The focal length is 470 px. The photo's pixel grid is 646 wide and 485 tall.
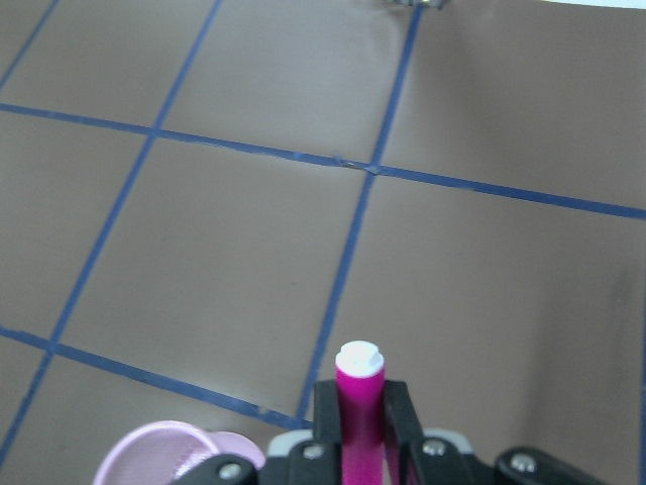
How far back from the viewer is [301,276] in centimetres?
42.7

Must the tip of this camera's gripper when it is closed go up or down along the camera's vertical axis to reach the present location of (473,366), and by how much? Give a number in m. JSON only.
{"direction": "down", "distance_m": 0.039}

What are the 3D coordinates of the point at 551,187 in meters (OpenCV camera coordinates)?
(0.204, -0.050, 0.422)

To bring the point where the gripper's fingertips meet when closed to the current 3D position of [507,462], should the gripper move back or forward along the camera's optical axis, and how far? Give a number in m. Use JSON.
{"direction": "back", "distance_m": 0.056}

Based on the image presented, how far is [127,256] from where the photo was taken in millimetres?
467

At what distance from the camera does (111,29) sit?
0.625 metres

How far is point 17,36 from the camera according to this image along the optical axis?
2.152 feet

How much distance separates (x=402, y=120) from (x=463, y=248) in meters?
0.152

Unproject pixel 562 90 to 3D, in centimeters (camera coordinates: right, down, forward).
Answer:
(23.5, -15.0, 46.2)

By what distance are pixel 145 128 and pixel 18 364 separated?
0.905 feet

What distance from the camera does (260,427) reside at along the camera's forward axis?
14.81 inches

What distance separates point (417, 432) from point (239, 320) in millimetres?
315

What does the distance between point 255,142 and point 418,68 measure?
192mm

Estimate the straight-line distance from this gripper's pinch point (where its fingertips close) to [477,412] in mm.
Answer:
231

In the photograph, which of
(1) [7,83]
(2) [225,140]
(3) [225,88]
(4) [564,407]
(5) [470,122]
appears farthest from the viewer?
(1) [7,83]

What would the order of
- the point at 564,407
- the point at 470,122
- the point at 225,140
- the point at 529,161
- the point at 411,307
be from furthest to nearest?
the point at 225,140 → the point at 470,122 → the point at 529,161 → the point at 411,307 → the point at 564,407

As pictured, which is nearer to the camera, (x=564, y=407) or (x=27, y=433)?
(x=564, y=407)

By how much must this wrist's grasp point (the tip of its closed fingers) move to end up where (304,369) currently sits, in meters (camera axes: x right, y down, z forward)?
(-0.029, 0.048, 0.230)

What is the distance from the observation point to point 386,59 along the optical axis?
51.9 cm

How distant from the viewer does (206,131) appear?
0.519 metres

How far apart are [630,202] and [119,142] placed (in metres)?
0.520

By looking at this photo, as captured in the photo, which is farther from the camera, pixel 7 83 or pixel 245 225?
pixel 7 83

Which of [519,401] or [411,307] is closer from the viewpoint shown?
[519,401]

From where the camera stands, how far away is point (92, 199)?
0.506 m

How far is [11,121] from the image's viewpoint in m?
0.582

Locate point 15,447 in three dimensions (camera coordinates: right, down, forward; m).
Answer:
(-0.268, 0.177, 0.403)

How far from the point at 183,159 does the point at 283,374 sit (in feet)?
0.854
